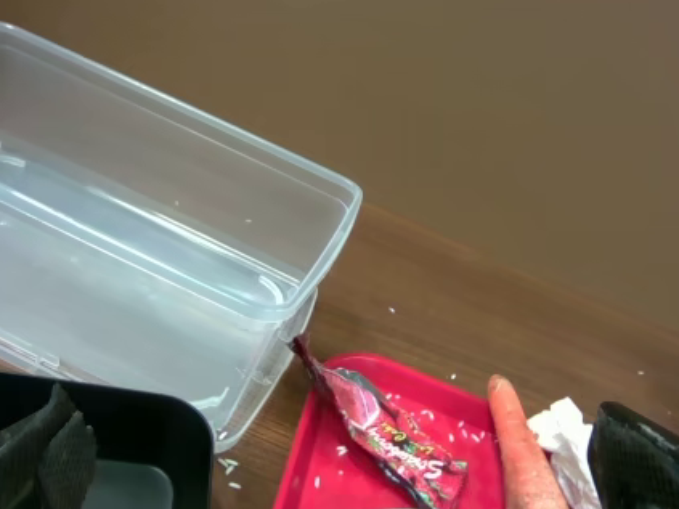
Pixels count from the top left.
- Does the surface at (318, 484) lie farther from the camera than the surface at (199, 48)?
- No
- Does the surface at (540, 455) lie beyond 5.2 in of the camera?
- Yes
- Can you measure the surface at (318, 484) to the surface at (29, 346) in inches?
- 6.9 in
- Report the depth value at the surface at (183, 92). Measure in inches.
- 23.8 in
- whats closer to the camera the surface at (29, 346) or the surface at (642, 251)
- The surface at (29, 346)
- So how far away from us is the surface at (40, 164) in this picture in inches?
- 16.9 in
